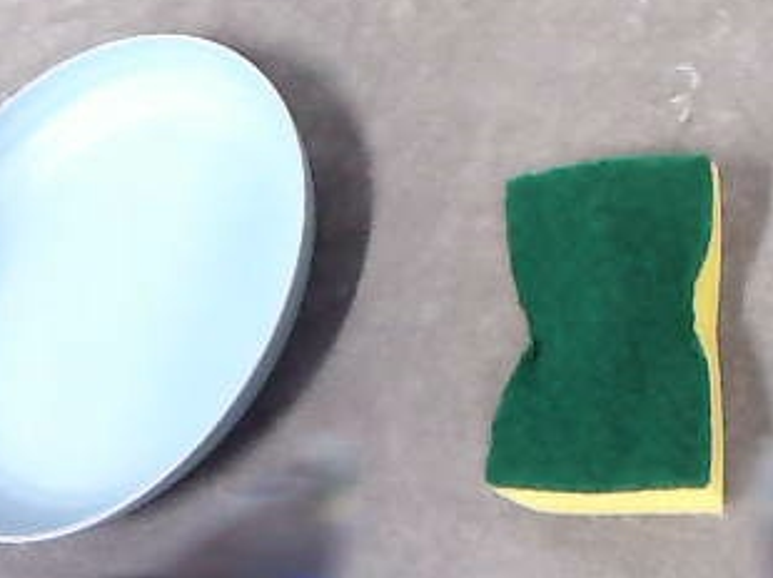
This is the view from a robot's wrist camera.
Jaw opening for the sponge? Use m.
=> About 0.06 metres.
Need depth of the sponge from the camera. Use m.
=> About 0.31 metres.
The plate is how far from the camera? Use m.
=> About 0.44 metres.
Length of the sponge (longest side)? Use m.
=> About 0.10 metres.
